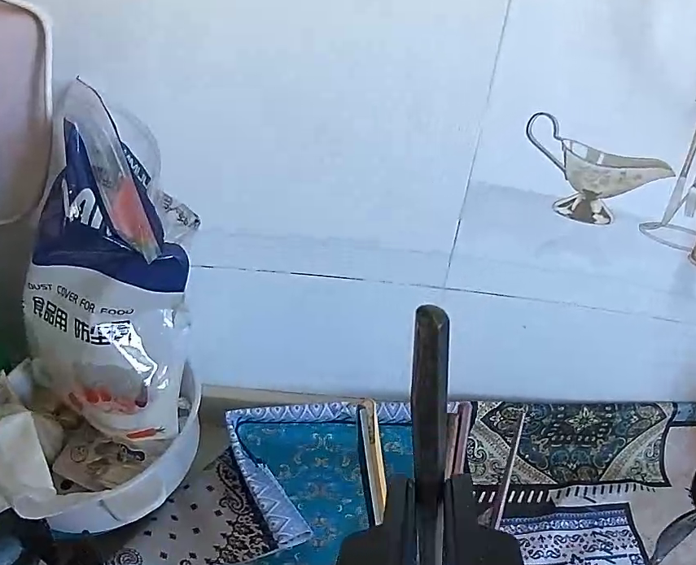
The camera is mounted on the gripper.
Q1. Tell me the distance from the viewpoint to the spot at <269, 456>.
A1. The spot at <269, 456> is at a depth of 451 mm.

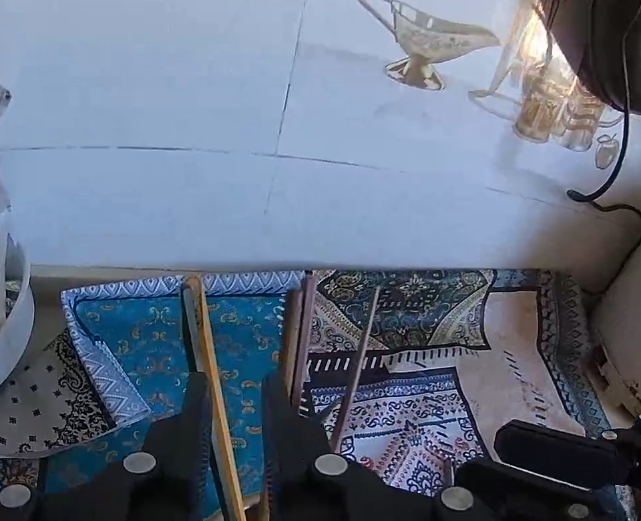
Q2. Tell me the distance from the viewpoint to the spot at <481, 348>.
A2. The spot at <481, 348> is at a depth of 469 mm.

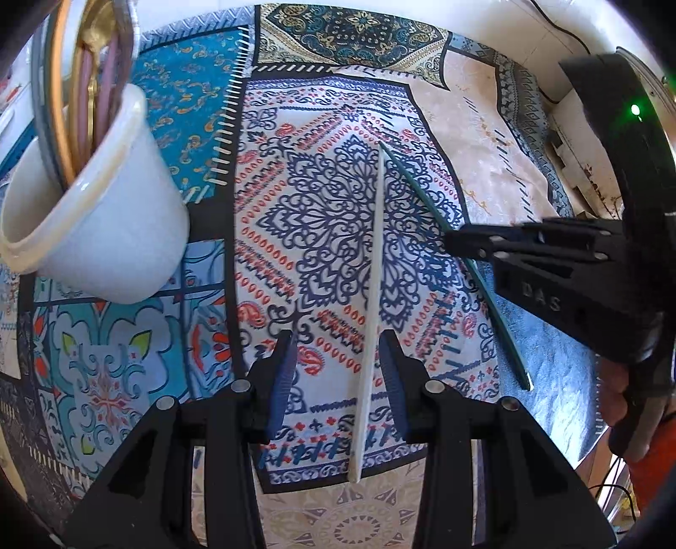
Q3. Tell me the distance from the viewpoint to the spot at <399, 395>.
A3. The spot at <399, 395> is at a depth of 80 mm.

